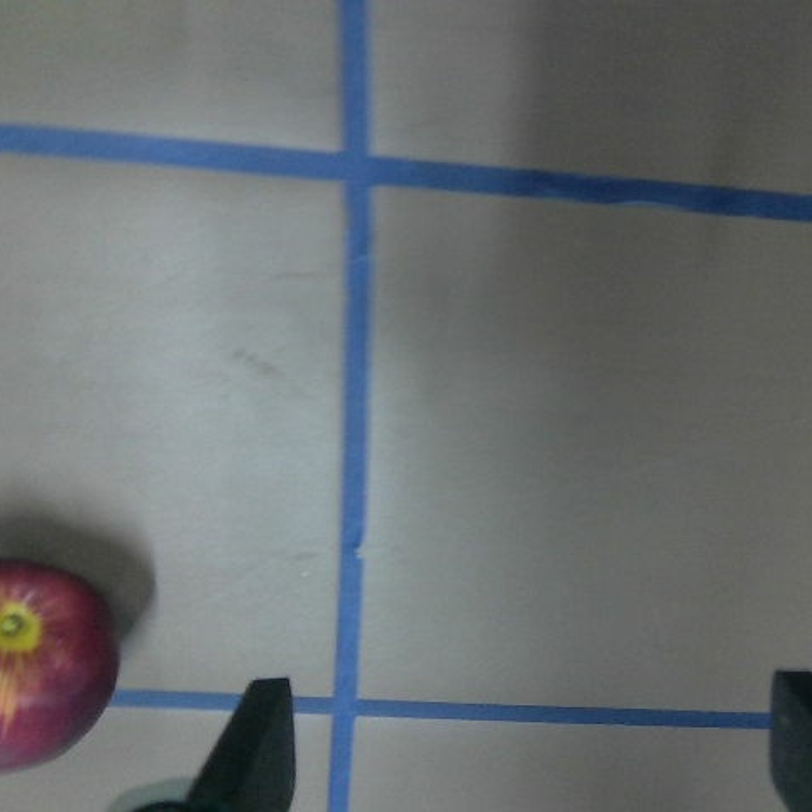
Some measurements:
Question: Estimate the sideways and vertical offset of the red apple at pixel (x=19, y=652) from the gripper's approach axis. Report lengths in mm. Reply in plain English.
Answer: Go 169 mm left and 40 mm down.

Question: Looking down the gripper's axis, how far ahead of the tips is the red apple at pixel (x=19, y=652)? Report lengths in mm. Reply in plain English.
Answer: Something like 107 mm.

